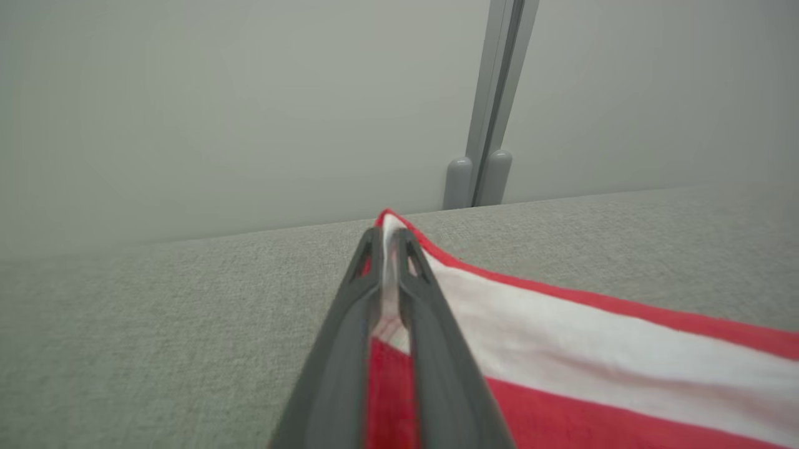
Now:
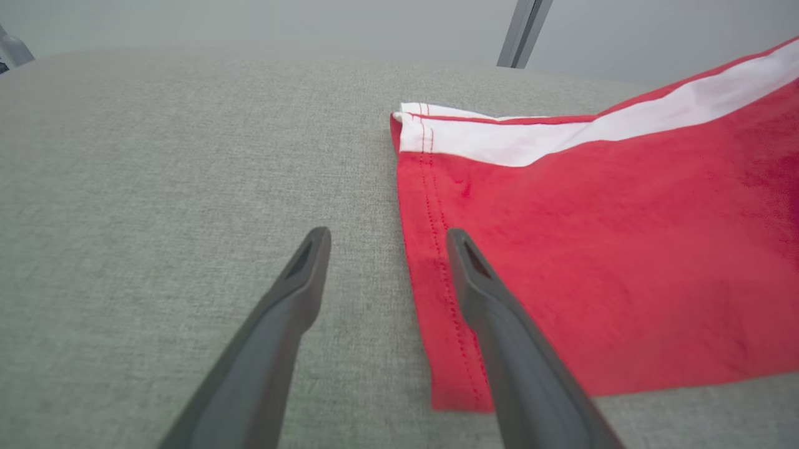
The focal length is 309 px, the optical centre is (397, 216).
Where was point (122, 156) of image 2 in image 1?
out of view
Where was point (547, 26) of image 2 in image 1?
[520, 103]
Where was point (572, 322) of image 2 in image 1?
out of view
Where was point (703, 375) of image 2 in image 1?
out of view
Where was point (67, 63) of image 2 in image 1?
out of view
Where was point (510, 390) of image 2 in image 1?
on the gripper
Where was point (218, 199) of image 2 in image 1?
out of view
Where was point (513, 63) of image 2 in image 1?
[486, 150]
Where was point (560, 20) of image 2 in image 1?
[535, 93]
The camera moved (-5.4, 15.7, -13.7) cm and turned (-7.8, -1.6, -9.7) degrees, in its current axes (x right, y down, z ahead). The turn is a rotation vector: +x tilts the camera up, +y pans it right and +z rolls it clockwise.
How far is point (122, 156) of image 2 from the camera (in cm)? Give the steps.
Same point in image 1: out of view, so can't triangulate
Depth by eye ≈ 17.1 cm
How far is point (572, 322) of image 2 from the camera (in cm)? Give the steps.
Same point in image 1: out of view, so can't triangulate
Depth by eye ≈ 11.7 cm
